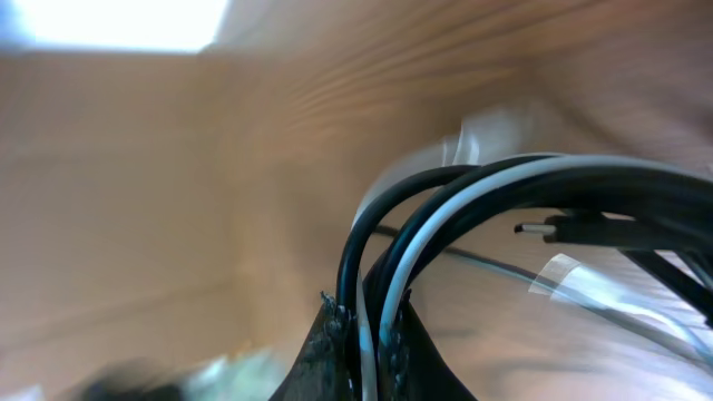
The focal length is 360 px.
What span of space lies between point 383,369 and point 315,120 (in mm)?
427

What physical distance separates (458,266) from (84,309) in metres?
0.871

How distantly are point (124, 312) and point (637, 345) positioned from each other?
957mm

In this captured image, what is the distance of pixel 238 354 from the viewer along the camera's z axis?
0.961 meters

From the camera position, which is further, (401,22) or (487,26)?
(401,22)

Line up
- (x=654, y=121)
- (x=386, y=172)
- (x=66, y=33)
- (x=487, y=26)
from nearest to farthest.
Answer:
(x=654, y=121)
(x=487, y=26)
(x=386, y=172)
(x=66, y=33)

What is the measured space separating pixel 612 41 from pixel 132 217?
939 mm

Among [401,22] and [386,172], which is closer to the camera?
[401,22]

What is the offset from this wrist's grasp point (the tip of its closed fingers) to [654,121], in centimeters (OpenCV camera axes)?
(13.7, -7.0, 6.8)

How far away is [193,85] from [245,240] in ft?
1.382

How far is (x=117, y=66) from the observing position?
2.750 ft

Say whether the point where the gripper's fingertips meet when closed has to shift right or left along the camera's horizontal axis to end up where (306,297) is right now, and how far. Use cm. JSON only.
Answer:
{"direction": "left", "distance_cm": 7.8}

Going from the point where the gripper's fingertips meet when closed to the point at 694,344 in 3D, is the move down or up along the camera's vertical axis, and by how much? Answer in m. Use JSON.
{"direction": "down", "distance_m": 0.032}

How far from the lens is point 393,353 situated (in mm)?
66

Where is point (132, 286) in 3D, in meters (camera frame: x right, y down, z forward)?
(-0.518, 0.207, 0.841)

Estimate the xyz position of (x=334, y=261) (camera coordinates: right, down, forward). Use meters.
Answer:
(-0.025, 0.085, 0.492)

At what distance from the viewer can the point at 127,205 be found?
2.761ft

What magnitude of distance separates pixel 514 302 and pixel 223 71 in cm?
83.5

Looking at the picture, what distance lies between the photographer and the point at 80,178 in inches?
31.47

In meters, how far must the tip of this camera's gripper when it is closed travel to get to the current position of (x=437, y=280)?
0.232

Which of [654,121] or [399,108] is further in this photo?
[399,108]

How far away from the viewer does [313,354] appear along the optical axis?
0.069 m

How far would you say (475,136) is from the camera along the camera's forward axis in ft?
0.826

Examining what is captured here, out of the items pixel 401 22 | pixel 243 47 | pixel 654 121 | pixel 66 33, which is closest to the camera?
pixel 654 121

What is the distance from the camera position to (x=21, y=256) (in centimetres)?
74.7

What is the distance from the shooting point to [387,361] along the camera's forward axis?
2.56 inches

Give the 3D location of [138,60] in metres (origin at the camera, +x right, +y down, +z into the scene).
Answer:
(-0.514, -0.331, 0.860)
